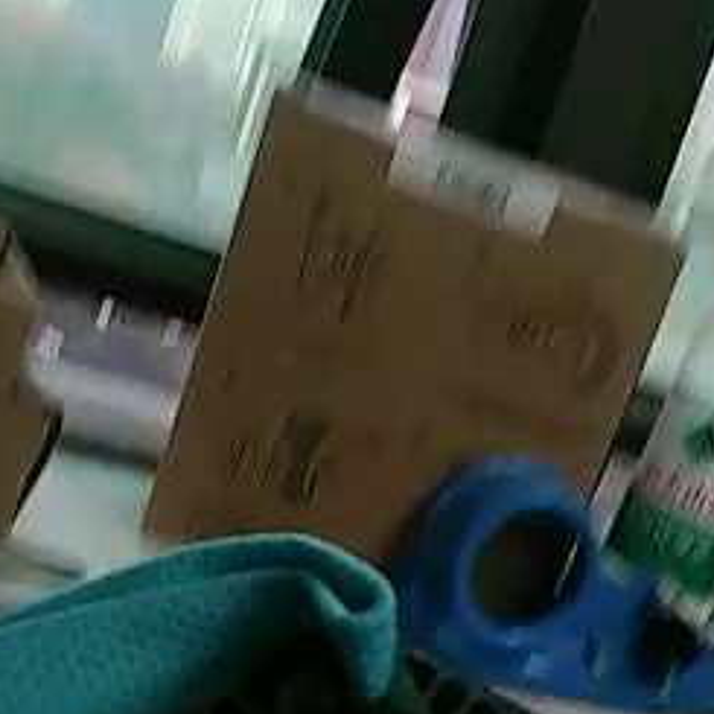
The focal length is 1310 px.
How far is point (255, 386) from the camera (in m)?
0.543
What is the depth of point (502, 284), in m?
0.549
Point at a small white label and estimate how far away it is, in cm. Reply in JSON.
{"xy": [511, 199], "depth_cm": 53.8}
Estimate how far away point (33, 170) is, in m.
0.741
